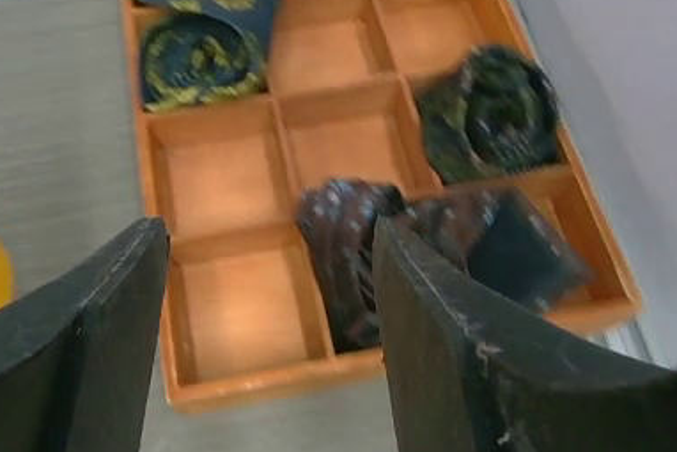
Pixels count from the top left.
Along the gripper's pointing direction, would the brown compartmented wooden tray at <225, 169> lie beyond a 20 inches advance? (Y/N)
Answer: N
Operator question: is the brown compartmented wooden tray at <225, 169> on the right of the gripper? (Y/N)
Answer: N
